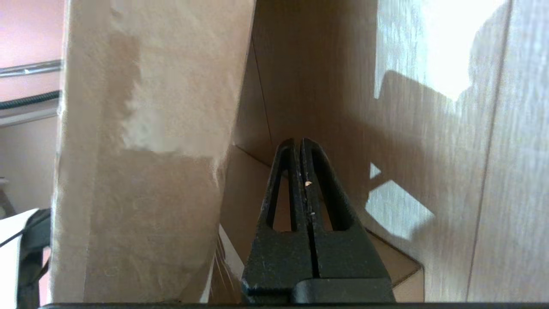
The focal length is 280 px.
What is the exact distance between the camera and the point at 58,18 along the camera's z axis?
102.4 centimetres
